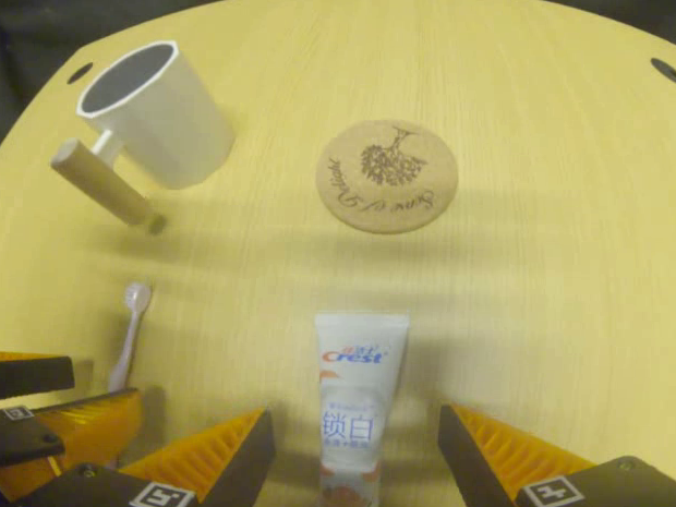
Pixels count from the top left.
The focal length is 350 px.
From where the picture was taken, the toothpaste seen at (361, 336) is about 173 millimetres away.
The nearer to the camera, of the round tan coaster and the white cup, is the white cup.
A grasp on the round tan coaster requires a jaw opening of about 90 millimetres.
